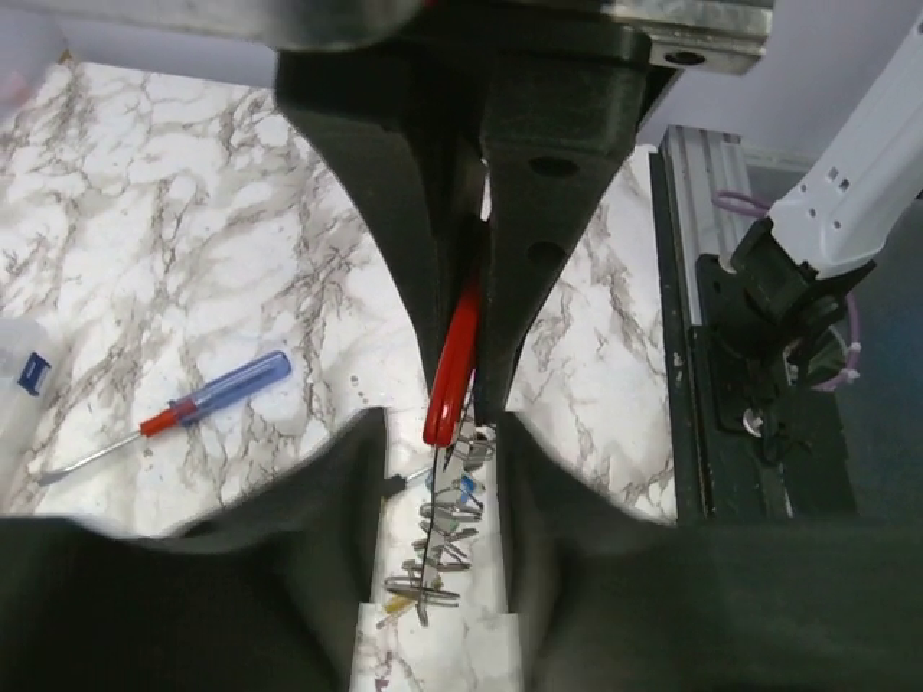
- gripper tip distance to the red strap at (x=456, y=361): 2.1 cm
